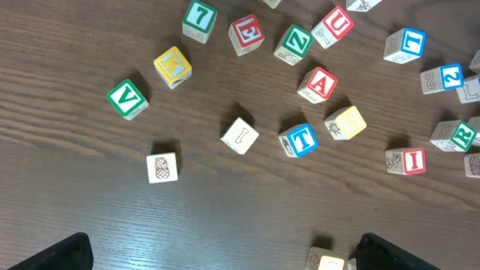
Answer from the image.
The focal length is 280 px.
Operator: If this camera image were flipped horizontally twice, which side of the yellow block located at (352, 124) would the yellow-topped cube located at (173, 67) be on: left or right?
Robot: Left.
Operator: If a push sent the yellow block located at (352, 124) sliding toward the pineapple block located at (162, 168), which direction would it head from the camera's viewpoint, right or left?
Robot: Left.
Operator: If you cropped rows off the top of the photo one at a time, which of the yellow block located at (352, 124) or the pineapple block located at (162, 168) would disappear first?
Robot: The yellow block.
